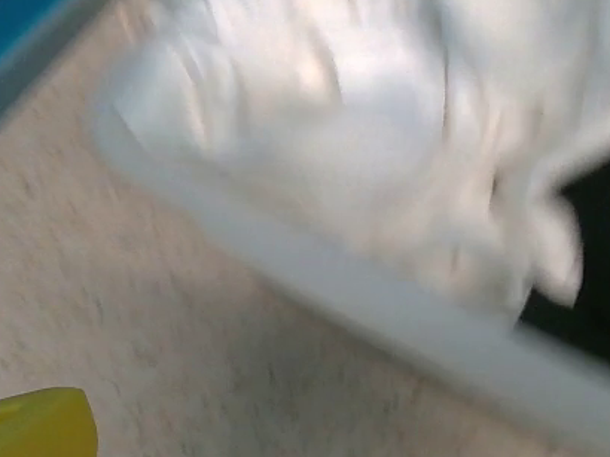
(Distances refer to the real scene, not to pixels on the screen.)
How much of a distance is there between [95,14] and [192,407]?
30.2cm

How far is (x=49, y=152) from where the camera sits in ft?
1.00

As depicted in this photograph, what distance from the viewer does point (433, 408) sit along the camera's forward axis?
0.22 meters

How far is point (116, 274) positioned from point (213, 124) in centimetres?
9.0

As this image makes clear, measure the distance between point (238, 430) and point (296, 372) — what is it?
30 millimetres

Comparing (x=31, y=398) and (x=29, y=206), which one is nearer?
(x=31, y=398)

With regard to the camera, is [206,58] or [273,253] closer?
[273,253]

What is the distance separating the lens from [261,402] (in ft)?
0.73

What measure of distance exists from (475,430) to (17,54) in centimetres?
36.3

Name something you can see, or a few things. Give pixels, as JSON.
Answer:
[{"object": "garment", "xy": [400, 76]}]

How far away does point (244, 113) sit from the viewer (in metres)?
0.21

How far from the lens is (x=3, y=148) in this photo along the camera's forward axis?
0.31 metres

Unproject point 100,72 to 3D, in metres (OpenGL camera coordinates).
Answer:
(-0.117, 0.091, -0.346)

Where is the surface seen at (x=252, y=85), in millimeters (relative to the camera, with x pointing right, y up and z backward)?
(-19, 52, -214)

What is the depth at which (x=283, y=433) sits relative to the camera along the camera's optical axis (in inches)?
8.45

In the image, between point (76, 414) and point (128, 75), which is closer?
point (76, 414)

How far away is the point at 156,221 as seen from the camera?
0.28 metres

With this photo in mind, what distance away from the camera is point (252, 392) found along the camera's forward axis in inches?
8.86
